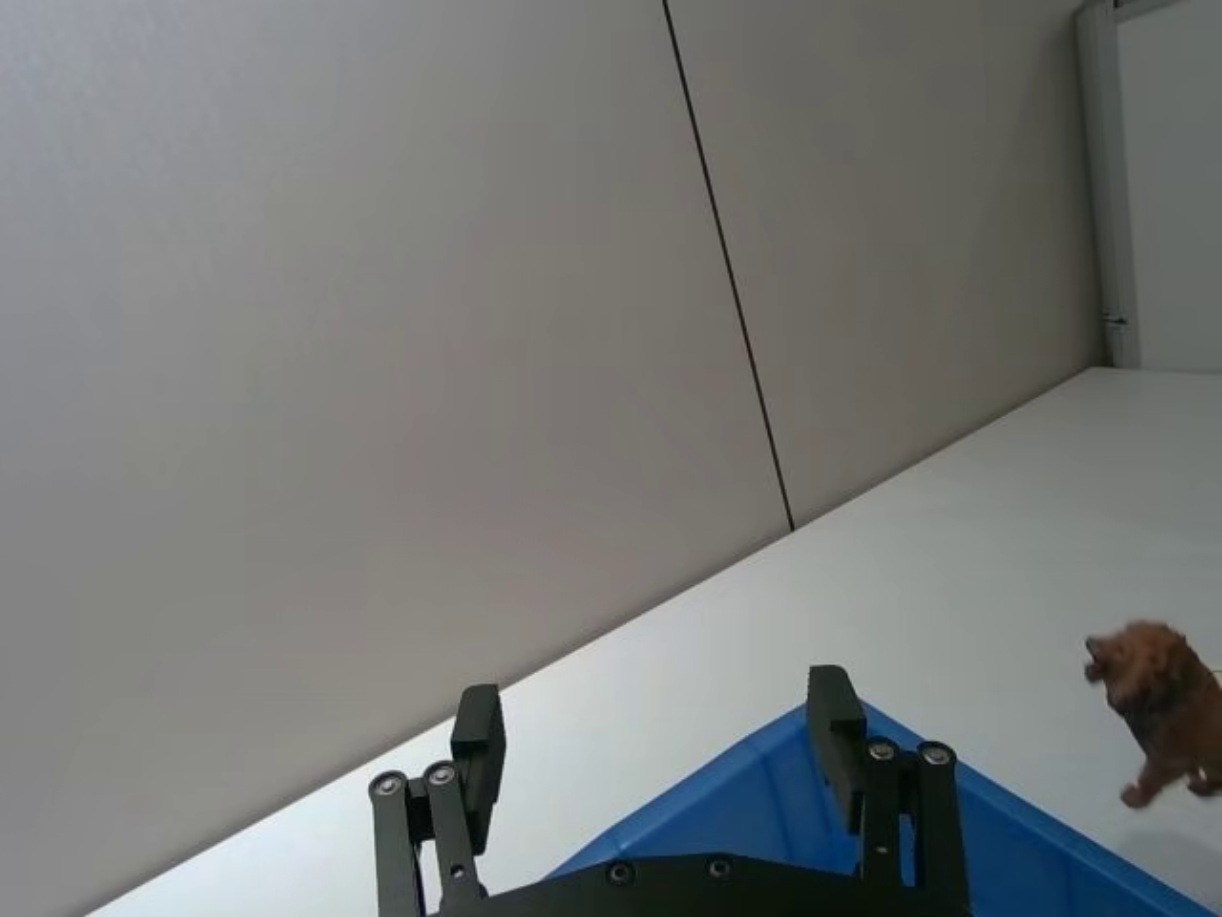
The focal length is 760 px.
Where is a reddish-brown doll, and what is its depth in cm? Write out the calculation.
Location: (1159, 703)
Edge pixels: (1135, 621), (1182, 778)
Apparent size = √((1182 − 1135)² + (778 − 621)²) = 164 px
Actual size ≈ 5.3 cm
Distance from the camera = focal length × actual size ÷ apparent size = 760 × 5.3 ÷ 164 = 24.6 cm
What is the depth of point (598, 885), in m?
0.125
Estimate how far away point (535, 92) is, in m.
0.513
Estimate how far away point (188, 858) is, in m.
0.476
